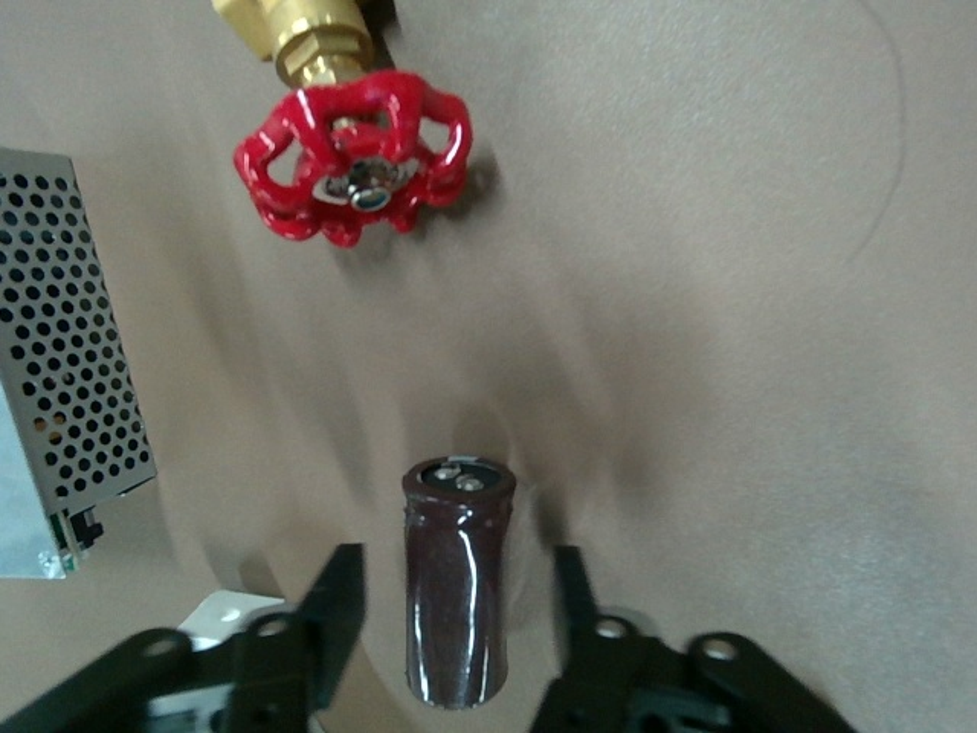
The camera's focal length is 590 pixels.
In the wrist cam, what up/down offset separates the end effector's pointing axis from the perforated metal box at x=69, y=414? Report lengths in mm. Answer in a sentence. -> Seen from the wrist camera, the perforated metal box sits off the gripper axis vertically, at 48 mm up.
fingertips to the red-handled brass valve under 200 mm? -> Yep
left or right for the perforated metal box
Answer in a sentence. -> To grasp the perforated metal box, the jaws have to slide left.
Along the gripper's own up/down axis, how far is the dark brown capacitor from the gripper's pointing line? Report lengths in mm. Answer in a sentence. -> Viewed through the wrist-mounted camera, the dark brown capacitor is displaced vertically from the gripper's boresight by 9 mm up.
